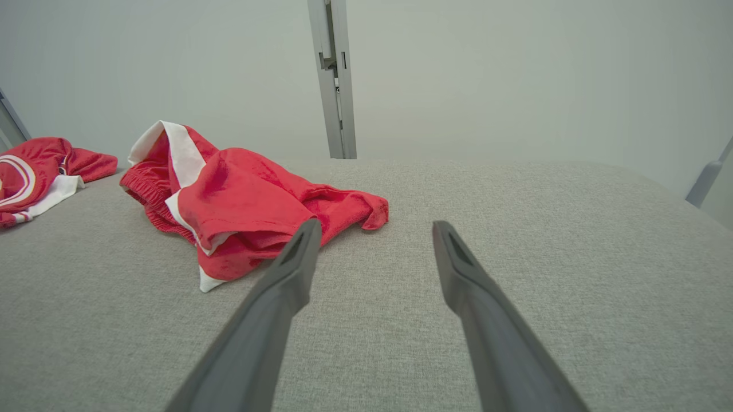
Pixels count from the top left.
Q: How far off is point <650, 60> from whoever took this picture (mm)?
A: 585 mm
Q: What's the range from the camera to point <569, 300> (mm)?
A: 211 mm
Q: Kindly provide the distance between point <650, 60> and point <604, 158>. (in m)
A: 0.234 m
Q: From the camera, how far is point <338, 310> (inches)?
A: 8.4 in
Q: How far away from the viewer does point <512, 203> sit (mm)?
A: 321 mm
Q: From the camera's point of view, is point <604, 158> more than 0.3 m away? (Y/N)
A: Y
